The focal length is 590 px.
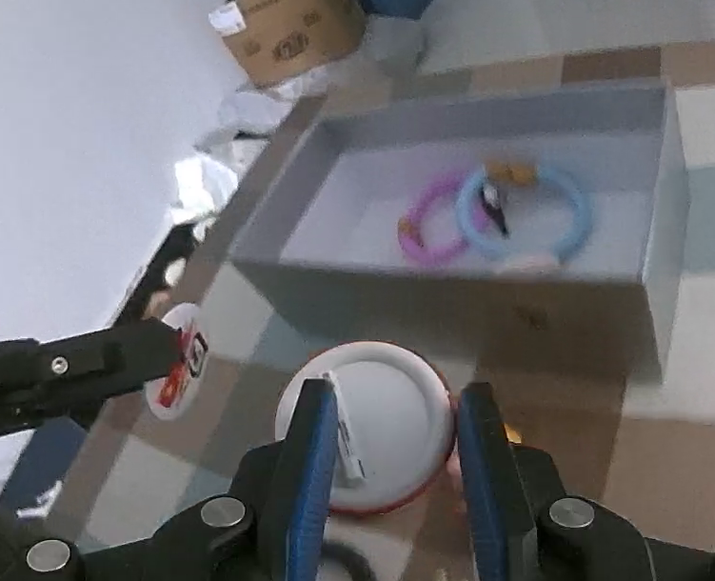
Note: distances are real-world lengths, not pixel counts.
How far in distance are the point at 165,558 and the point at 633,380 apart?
0.18 meters

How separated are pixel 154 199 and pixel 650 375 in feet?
3.72

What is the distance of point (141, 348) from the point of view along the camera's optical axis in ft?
0.56

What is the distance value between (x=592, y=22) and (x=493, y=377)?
1.10 meters

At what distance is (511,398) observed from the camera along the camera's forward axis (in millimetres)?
221

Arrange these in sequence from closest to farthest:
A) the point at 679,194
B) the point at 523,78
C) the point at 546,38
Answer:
the point at 679,194 → the point at 523,78 → the point at 546,38

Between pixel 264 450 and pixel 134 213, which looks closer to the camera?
pixel 264 450

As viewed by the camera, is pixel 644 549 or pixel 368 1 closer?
pixel 644 549

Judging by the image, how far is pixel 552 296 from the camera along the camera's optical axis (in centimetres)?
17.4

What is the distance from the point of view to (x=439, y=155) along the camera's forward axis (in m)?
0.28

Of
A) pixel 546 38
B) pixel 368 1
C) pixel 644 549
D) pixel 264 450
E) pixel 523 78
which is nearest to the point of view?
pixel 644 549

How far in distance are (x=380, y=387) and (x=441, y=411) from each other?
15 millimetres

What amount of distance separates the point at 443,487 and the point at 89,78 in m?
1.09

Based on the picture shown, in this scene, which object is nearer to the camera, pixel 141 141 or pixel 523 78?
pixel 523 78

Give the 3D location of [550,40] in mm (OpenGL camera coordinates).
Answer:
(396, 514, -1088)

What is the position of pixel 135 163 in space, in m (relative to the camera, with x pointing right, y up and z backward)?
(-0.456, 0.252, -1.122)

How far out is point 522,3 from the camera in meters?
1.23

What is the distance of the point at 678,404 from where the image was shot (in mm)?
182

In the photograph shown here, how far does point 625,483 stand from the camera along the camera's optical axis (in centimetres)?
17.7

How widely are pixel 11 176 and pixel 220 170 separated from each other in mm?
422

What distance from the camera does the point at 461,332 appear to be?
8.67 inches

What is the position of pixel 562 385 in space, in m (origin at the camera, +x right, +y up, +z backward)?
(0.077, -0.037, -0.213)

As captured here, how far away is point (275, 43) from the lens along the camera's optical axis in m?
1.16
